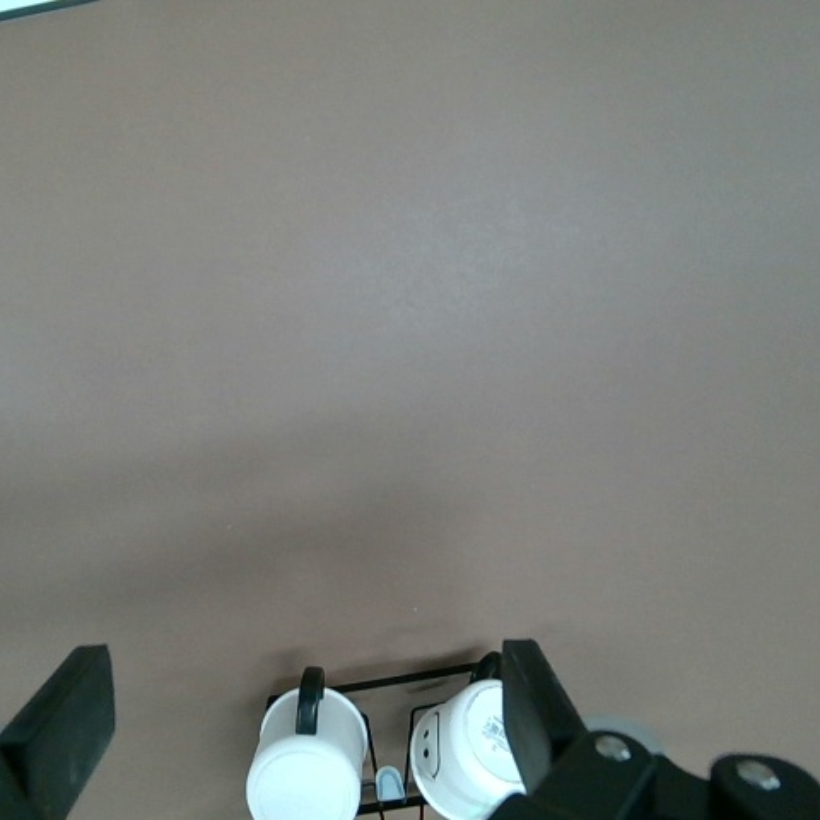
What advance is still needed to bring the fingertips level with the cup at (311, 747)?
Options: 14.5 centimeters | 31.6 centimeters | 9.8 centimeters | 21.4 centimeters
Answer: 31.6 centimeters
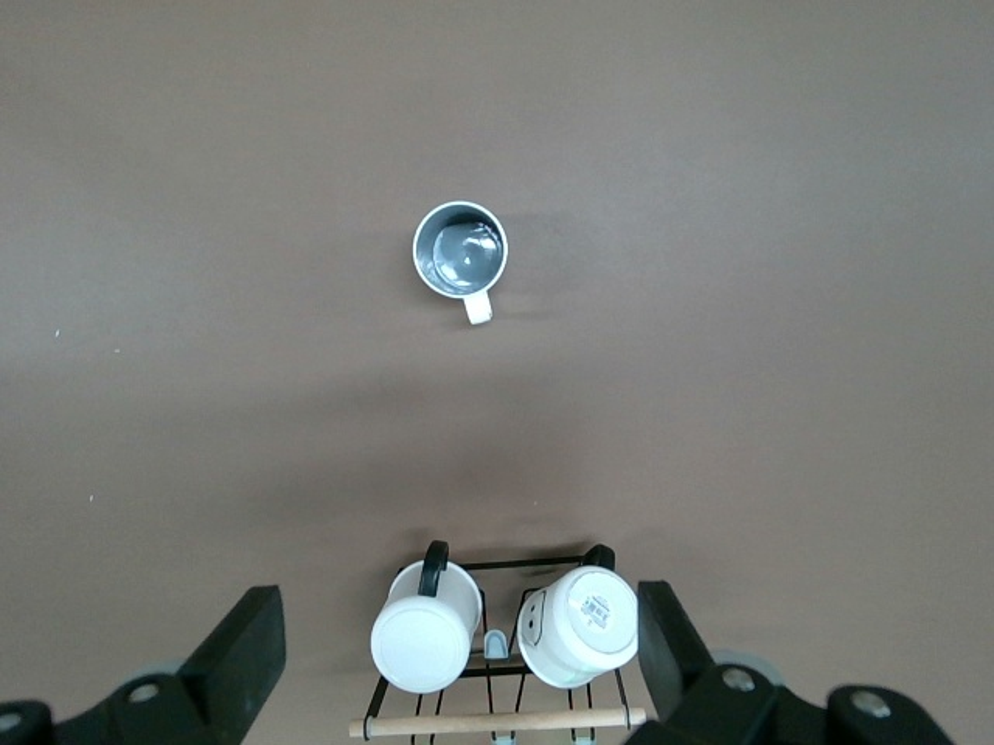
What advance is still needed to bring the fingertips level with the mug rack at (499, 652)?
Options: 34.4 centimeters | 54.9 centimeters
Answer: 34.4 centimeters
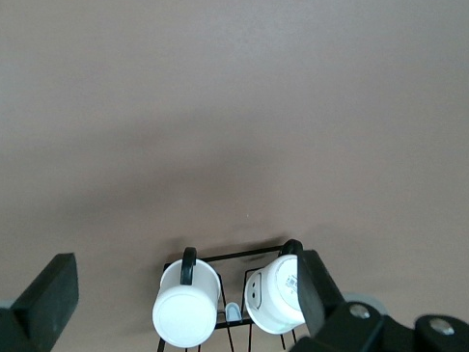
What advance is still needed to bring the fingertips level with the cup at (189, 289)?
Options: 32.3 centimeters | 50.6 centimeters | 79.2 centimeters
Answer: 32.3 centimeters
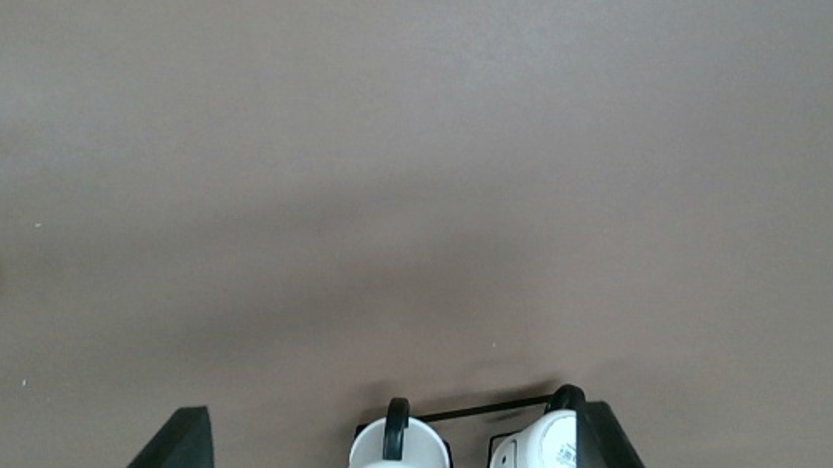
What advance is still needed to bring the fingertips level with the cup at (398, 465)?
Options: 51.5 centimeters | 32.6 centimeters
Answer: 32.6 centimeters
